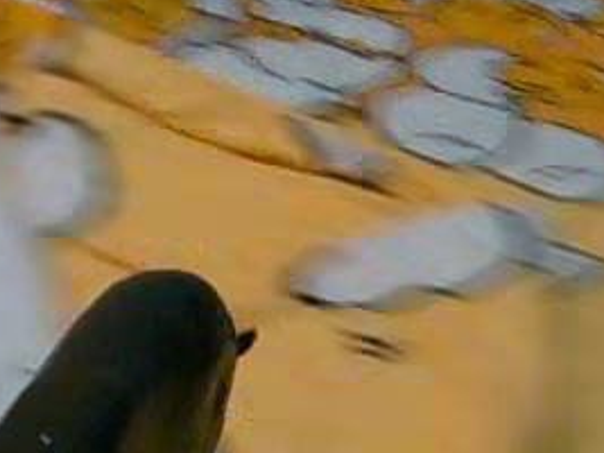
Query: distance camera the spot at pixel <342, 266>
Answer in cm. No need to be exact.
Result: In camera coordinates, the spot at pixel <342, 266> has a depth of 42 cm.
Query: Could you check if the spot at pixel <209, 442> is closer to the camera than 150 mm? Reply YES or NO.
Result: YES
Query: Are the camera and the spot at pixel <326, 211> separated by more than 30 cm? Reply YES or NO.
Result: YES
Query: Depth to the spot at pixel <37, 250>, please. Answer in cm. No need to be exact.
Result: From where the picture was taken, the spot at pixel <37, 250> is about 49 cm away.
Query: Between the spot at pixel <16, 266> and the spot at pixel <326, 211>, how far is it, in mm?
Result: The direct distance between the spot at pixel <326, 211> and the spot at pixel <16, 266> works out to 157 mm.
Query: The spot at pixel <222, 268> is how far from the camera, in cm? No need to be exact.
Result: The spot at pixel <222, 268> appears at a camera distance of 44 cm.
